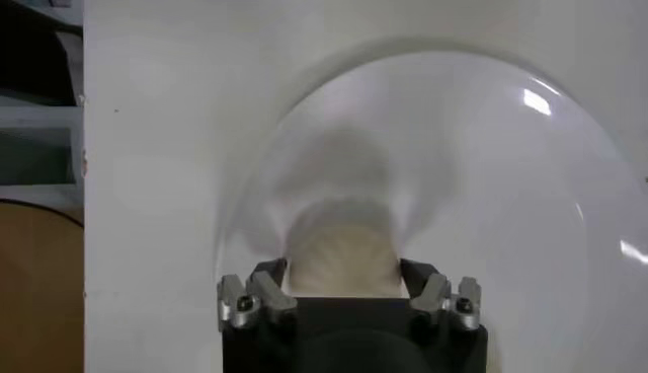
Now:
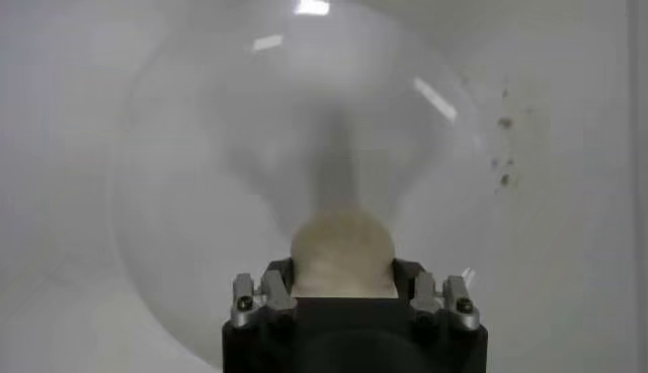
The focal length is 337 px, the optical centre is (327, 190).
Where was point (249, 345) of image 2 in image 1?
on the gripper
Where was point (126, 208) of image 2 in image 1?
hidden
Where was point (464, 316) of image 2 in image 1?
on the gripper
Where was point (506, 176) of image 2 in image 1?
out of view
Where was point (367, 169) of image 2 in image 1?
[494, 246]
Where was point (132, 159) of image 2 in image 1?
[239, 254]
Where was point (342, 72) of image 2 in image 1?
[466, 135]
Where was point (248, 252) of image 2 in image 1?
hidden
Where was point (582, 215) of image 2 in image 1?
out of view
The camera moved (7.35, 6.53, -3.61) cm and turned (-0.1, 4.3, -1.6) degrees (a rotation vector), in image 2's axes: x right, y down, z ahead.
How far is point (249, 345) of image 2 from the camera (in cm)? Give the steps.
Match in image 1: it moves with the camera, so can't triangulate
Depth ≈ 13.4 cm
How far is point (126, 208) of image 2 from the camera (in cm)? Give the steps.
Match in image 1: hidden, so can't triangulate
Depth ≈ 25.8 cm
